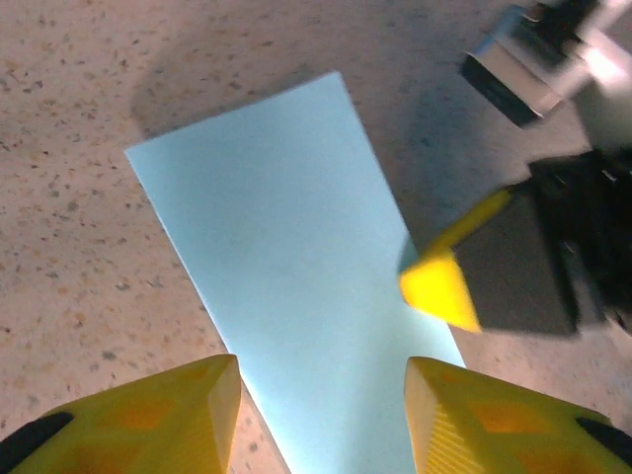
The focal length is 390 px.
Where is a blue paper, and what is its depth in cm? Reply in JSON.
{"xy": [273, 201], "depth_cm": 17.0}
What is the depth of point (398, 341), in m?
0.195
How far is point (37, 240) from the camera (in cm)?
13.7
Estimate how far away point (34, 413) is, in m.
0.135
